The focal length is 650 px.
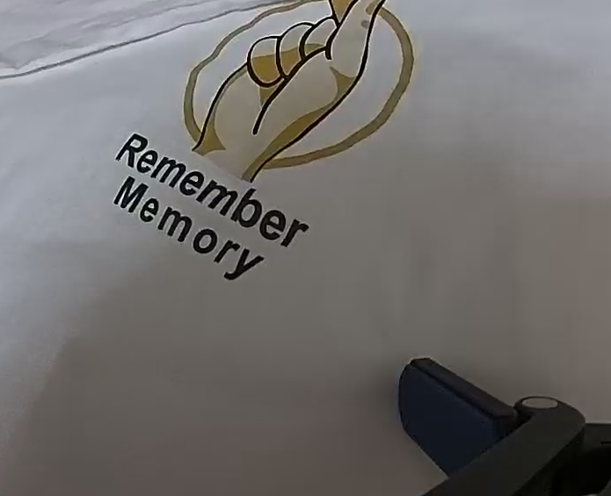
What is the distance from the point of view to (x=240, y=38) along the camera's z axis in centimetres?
22.5

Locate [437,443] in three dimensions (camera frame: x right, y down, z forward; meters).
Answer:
(0.026, 0.038, 0.121)

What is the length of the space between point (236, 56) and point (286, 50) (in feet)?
0.061

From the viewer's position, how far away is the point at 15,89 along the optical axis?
256 mm

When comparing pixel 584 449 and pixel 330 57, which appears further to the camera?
pixel 330 57

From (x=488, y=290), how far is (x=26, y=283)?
0.453 feet

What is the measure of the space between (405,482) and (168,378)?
66 mm

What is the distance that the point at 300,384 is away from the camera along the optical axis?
0.154 meters

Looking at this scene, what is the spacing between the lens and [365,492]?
0.446 feet

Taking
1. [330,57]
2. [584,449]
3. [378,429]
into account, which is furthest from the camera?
[330,57]

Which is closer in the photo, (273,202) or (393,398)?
(393,398)

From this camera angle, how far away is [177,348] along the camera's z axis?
0.548 feet

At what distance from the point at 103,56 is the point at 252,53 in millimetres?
70

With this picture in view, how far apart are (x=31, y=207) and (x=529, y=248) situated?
0.530 ft

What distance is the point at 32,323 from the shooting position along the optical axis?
0.185 m

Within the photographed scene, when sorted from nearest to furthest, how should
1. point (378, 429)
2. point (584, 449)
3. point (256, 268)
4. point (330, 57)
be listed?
point (584, 449) → point (378, 429) → point (256, 268) → point (330, 57)

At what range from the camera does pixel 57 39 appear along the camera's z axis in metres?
0.265

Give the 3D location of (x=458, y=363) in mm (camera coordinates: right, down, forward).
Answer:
(35, 26, 146)

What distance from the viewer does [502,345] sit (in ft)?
0.476

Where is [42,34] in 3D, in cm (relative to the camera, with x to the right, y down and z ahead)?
(-12.0, -9.9, 27.3)

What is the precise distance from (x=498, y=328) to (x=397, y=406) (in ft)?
0.097

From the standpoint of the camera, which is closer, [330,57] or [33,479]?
[33,479]

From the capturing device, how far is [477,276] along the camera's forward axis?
0.155 metres
